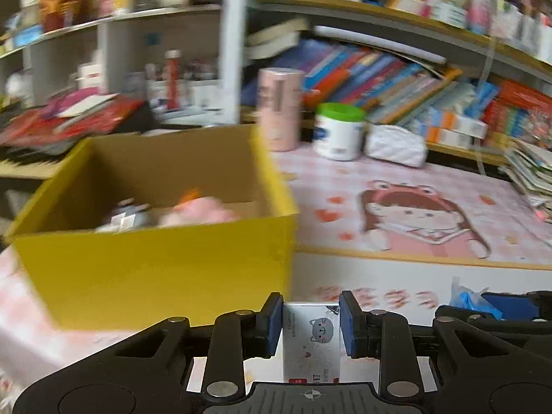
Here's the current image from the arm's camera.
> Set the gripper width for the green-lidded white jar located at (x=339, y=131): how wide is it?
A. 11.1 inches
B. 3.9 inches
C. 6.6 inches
B
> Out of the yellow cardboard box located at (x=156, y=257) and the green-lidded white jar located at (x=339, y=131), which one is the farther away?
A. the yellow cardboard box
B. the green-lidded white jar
B
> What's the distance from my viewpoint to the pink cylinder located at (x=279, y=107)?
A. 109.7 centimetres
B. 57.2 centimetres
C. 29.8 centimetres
B
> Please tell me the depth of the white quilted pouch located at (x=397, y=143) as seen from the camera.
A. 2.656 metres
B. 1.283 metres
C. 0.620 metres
C
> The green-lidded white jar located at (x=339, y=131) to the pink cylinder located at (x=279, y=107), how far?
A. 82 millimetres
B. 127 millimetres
B
